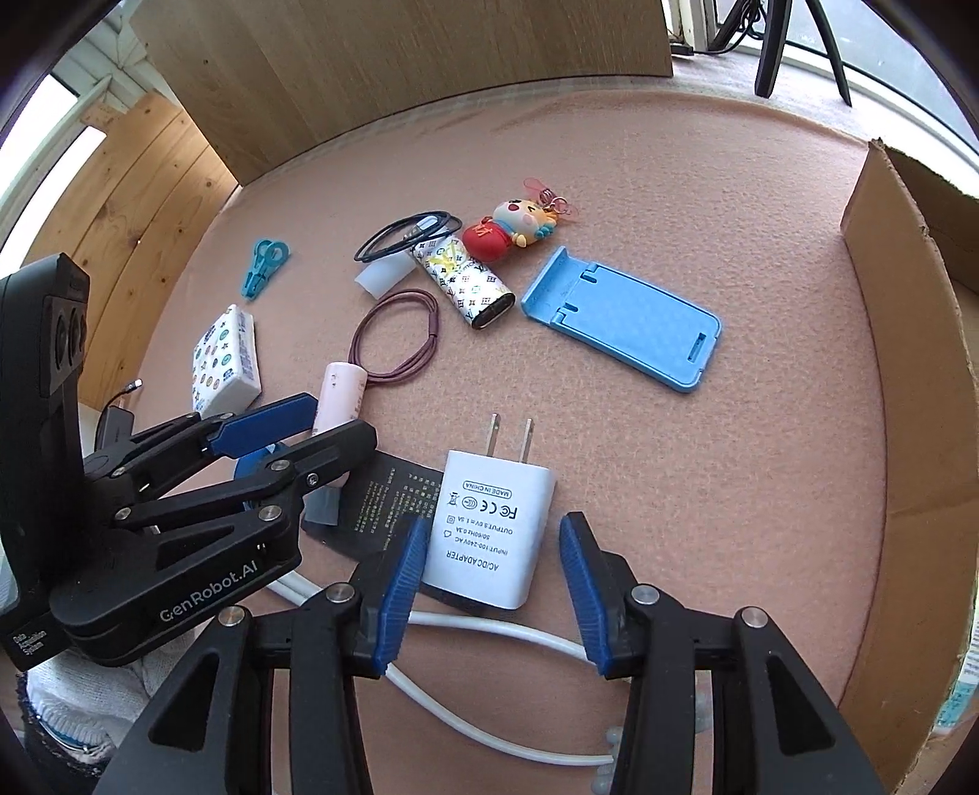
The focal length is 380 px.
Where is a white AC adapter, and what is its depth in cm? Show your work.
Pixel: (489, 525)
Edges: (439, 496), (546, 521)
Apparent span = sqrt((546 - 439)^2 + (521 - 496)^2) = 110 px
Physical span ≈ 3.5 cm
Depth = focal length * physical span / apparent span = 380 * 3.5 / 110 = 12.1 cm
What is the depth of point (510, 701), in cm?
11.6
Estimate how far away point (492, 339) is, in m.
0.160
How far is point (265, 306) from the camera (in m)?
0.234
